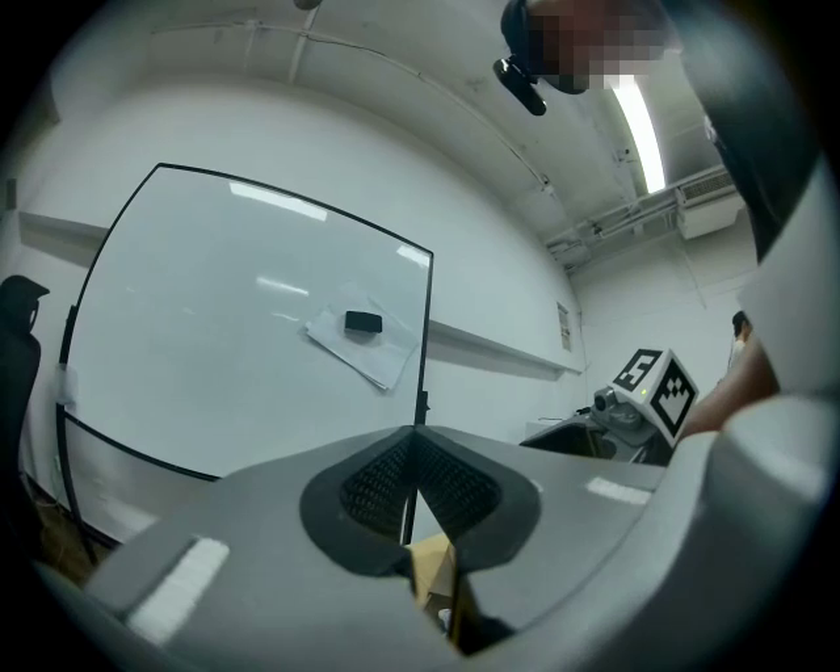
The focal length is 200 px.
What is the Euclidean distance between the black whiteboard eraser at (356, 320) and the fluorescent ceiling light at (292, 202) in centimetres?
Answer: 48.2
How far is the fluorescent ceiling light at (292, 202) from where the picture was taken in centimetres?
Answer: 53.8
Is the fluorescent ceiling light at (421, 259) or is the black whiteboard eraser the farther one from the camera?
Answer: fluorescent ceiling light
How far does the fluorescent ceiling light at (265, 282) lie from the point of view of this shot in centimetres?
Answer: 46.9
